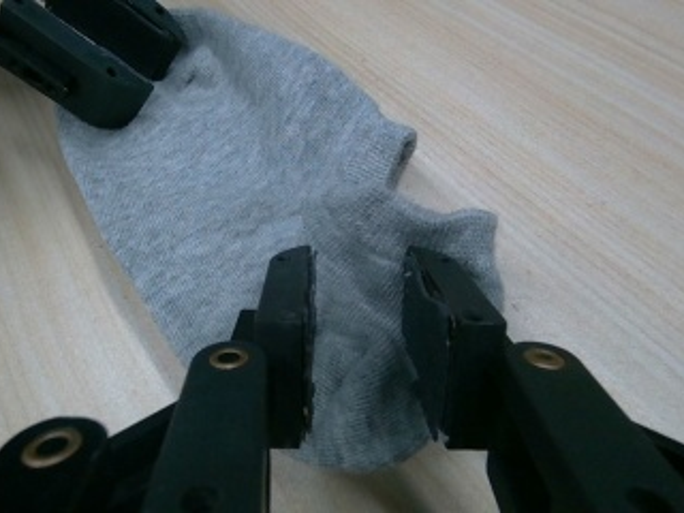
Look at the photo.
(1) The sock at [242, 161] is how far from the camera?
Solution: 12.7 centimetres
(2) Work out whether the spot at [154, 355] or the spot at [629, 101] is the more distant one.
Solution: the spot at [629, 101]
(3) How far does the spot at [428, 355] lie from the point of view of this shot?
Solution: 7.7 centimetres
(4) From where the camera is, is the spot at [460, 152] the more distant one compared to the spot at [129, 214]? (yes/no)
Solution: yes
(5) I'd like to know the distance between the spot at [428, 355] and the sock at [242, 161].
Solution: 7.8 centimetres
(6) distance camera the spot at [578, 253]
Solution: 12.4 centimetres
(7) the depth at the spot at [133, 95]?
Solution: 13.4 centimetres
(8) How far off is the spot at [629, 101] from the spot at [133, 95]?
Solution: 15.0 centimetres
